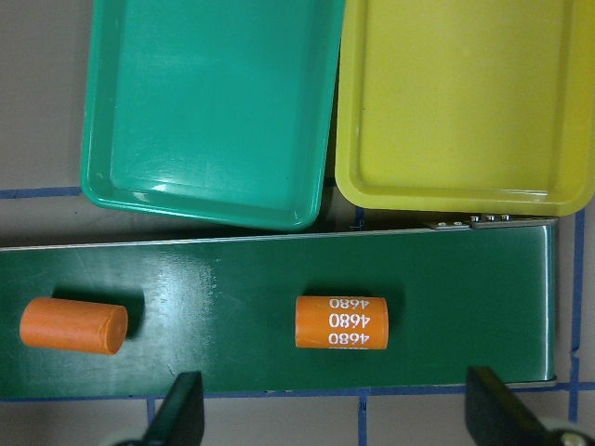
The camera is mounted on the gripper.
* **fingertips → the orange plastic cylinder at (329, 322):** 22.5cm.
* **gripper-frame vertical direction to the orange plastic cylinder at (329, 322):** Down.
